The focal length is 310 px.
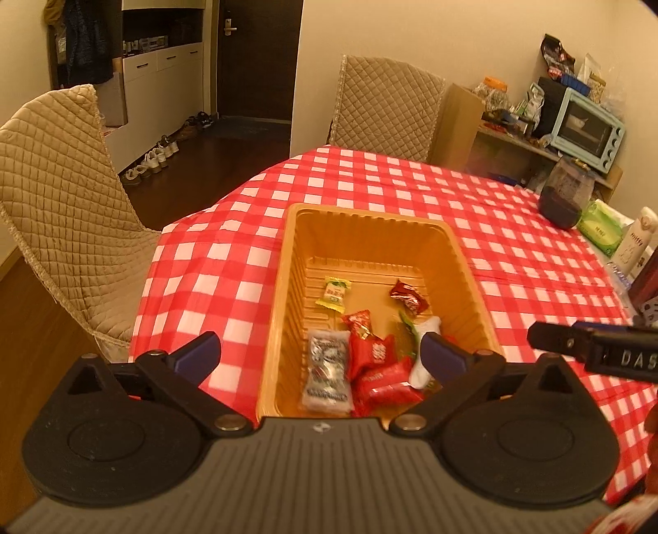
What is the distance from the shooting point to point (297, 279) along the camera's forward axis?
0.330 meters

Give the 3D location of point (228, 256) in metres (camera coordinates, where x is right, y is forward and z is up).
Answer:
(-0.120, 0.385, 0.003)

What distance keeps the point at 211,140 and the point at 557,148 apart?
103.61 inches

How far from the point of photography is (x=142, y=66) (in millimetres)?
1625

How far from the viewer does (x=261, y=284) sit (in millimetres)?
365

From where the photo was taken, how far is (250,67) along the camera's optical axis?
260.9 cm

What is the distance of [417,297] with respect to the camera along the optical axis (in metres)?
0.357

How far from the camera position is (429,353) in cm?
12.4

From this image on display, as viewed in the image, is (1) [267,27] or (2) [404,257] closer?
(2) [404,257]

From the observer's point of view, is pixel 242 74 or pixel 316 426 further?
pixel 242 74

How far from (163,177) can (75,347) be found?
1.416 metres

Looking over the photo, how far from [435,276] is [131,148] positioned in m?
2.287

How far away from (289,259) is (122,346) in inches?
24.48

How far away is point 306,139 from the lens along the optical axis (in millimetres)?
1491

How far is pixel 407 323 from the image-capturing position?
0.322 metres

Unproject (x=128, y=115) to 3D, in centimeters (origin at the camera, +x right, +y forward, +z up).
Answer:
(-136.0, 168.9, 102.0)

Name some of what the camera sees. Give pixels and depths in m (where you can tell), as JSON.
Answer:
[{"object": "white bottle", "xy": [635, 242]}, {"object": "orange plastic tray", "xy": [370, 216], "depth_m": 0.382}, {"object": "silver packet", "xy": [327, 370], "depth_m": 0.267}, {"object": "yellow-green candy", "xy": [334, 293], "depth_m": 0.350}, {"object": "red checked tablecloth", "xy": [514, 247], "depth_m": 0.493}, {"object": "dark red candy", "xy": [407, 297], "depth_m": 0.354}]

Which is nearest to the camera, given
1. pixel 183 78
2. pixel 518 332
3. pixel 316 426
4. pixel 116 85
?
pixel 316 426
